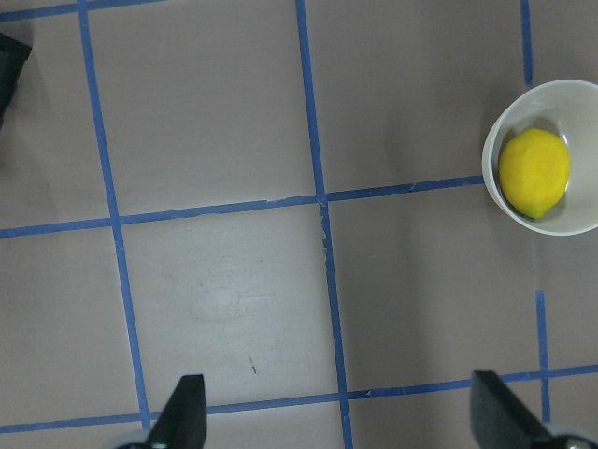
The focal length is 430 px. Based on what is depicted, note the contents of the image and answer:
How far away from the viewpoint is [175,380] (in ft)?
1.711

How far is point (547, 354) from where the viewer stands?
0.514 m

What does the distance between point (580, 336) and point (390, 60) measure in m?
0.392

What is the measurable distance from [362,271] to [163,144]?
10.61 inches

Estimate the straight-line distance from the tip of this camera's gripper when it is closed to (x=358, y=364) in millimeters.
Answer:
377

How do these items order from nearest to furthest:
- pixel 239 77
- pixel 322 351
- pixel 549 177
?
pixel 549 177 → pixel 239 77 → pixel 322 351

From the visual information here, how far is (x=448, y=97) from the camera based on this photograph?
1.586 ft

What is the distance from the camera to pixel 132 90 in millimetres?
484

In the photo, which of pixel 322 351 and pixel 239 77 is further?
pixel 322 351

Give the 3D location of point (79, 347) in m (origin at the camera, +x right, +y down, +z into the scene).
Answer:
(-0.265, 0.145, 0.518)

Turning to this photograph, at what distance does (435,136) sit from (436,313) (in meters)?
0.206

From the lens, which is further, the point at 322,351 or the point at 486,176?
the point at 322,351

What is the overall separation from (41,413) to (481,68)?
2.159 ft

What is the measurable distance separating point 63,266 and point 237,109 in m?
0.274

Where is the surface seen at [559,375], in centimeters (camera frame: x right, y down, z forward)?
(30.8, 17.9, 51.7)

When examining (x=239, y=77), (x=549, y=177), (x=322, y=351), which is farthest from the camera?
(x=322, y=351)

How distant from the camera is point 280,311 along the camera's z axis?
1.677 feet

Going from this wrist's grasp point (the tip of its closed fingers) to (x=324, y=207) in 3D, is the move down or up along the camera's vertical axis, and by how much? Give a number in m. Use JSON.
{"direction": "up", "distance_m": 0.079}

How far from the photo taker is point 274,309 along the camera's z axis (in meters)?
0.511

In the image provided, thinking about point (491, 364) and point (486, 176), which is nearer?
point (486, 176)

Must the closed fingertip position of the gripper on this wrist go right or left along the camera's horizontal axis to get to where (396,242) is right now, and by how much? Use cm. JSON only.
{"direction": "right", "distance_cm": 9.8}

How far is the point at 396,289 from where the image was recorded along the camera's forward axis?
0.507m

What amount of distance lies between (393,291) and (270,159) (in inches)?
8.25

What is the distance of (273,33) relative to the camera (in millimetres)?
477

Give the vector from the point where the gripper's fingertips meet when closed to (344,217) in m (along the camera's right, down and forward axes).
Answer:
(0.037, -0.068, 0.338)

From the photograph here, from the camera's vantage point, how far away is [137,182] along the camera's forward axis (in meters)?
0.496

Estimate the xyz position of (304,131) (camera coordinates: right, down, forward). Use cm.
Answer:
(0.3, -10.7, 48.8)
